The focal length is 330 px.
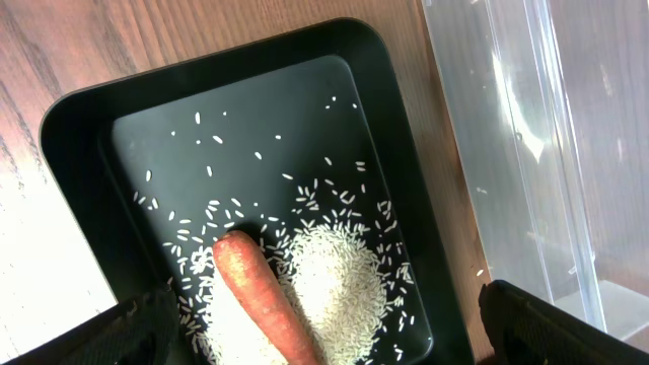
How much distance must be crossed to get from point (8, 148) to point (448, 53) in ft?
0.912

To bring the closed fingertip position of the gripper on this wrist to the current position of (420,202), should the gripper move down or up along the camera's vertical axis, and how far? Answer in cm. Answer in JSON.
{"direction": "up", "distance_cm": 2.1}

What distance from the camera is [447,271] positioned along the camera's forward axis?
224 millimetres

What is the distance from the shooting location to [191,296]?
0.216m

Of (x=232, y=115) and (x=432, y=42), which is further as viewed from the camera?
(x=432, y=42)

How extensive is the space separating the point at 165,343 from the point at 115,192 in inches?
5.57

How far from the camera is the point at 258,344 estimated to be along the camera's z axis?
9.07 inches

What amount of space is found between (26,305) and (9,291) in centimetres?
1.2

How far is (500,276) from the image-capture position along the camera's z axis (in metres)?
0.263

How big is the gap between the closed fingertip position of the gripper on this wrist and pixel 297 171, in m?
0.138

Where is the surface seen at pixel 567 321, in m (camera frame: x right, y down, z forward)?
(0.050, 0.029, 0.067)

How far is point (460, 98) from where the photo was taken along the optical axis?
0.231 meters

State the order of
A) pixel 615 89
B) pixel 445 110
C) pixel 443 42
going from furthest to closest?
pixel 615 89
pixel 445 110
pixel 443 42

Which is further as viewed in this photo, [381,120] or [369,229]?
[369,229]

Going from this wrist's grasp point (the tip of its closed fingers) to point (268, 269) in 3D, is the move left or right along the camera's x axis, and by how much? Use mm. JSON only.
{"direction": "left", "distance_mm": 36}

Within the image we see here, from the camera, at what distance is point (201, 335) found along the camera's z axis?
0.722ft

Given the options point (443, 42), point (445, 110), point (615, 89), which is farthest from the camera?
point (615, 89)

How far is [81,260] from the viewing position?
20.0 centimetres

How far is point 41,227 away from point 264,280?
0.136 m

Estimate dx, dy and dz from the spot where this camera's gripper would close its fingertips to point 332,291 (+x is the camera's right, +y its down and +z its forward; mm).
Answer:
(5, 45, 144)

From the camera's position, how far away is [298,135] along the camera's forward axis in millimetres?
223

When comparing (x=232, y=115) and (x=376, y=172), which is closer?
(x=232, y=115)

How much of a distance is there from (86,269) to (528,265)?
285 millimetres

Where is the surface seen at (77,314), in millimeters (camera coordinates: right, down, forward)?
(-155, 82, 203)

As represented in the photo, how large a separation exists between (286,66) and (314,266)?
138mm

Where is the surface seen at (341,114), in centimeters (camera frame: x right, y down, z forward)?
(1.0, -4.8, 23.0)

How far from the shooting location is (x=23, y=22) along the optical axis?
0.182 meters
